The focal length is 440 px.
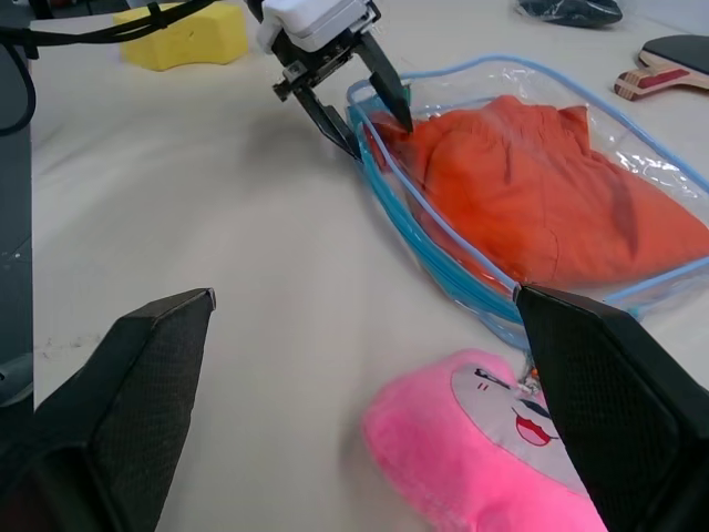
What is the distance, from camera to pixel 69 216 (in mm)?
293

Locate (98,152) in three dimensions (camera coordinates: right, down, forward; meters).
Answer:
(-0.202, -0.091, 0.351)

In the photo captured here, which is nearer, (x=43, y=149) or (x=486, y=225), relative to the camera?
(x=486, y=225)

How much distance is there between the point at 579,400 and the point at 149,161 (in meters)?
0.350

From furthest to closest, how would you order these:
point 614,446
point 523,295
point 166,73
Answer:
point 166,73, point 523,295, point 614,446

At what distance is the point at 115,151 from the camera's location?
353 mm

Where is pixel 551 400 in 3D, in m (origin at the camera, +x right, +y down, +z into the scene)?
(0.040, 0.027, 0.085)

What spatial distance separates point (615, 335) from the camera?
0.223 ft

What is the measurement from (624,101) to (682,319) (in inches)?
11.60

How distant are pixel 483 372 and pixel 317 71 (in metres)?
0.216

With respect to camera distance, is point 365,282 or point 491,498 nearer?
point 491,498

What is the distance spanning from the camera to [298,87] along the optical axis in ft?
0.961

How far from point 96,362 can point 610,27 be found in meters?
0.755

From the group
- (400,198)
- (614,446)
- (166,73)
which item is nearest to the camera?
(614,446)

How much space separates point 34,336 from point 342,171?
0.220 m

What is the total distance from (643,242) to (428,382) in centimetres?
18.3

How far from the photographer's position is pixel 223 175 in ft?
1.082

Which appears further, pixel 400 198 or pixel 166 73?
pixel 166 73

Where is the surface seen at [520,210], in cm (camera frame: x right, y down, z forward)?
(10.3, -3.3, 26.1)

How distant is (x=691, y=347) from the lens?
0.749 feet

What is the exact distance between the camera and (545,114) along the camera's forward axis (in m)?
0.338

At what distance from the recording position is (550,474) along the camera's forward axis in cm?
13.5

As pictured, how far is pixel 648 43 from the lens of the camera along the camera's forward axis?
1.726 feet
